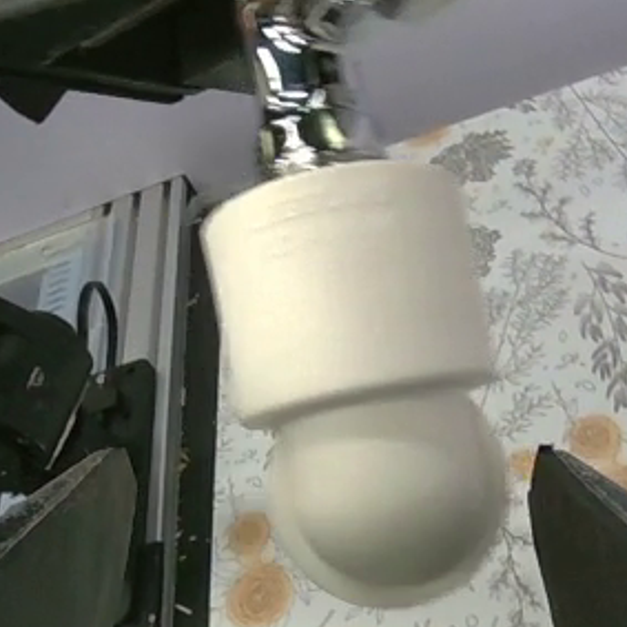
[INFO] the white elbow fitting at <348, 295> width (real): 34 mm
[INFO] the white elbow fitting at <348, 295> camera distance: 107 mm
[INFO] the white elbow fitting at <348, 295> major axis length: 58 mm
